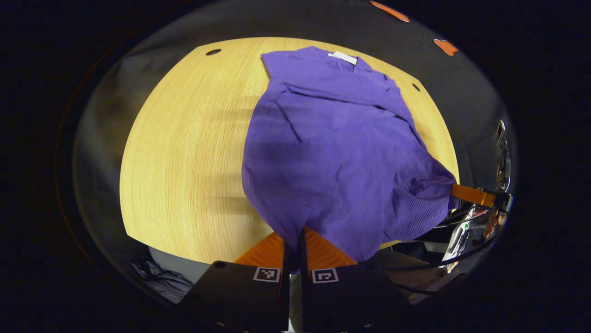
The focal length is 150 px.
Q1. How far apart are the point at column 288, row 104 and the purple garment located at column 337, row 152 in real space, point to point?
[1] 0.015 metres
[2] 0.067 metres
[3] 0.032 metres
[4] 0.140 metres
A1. [4] 0.140 metres

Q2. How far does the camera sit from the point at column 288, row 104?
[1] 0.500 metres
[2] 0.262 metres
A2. [2] 0.262 metres

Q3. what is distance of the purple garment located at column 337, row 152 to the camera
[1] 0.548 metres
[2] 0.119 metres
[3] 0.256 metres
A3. [3] 0.256 metres

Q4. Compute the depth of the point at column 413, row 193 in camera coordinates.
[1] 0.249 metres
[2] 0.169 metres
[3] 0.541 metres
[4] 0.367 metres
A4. [1] 0.249 metres

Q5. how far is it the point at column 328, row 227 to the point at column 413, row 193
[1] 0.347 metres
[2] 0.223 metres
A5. [2] 0.223 metres

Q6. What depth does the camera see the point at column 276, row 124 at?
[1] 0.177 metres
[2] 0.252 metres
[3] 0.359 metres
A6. [2] 0.252 metres

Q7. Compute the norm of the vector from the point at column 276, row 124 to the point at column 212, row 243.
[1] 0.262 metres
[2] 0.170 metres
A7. [1] 0.262 metres

